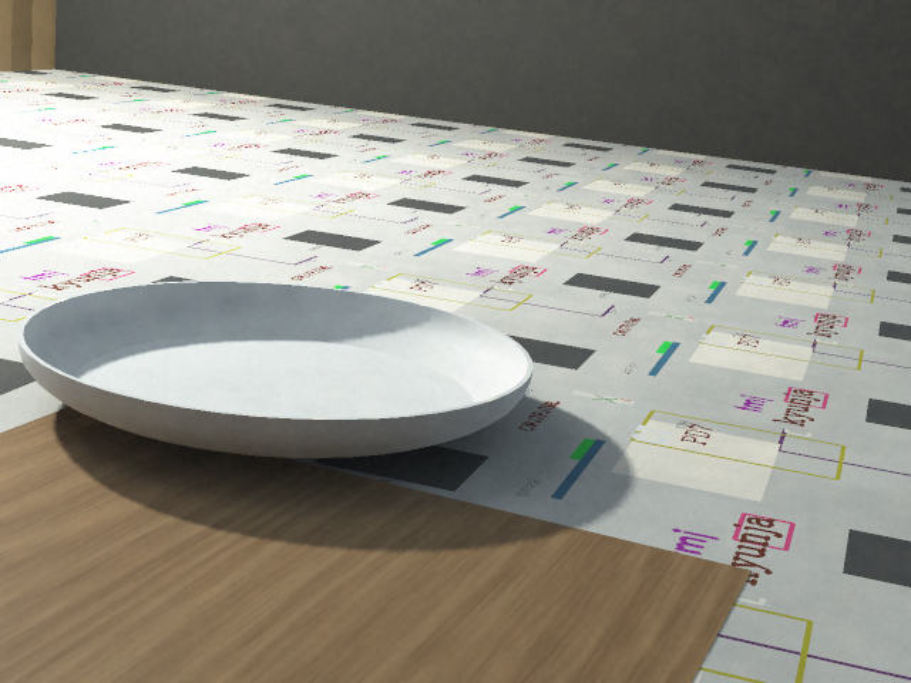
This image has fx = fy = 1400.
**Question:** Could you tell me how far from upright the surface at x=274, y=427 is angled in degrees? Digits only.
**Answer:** 9

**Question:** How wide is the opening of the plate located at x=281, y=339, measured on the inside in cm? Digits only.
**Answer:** 19.7

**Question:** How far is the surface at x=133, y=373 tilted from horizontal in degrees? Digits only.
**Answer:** 0

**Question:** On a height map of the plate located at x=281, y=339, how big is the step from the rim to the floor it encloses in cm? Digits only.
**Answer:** 2.1

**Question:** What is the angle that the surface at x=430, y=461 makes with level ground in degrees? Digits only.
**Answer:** 0

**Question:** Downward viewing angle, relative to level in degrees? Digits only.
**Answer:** 15

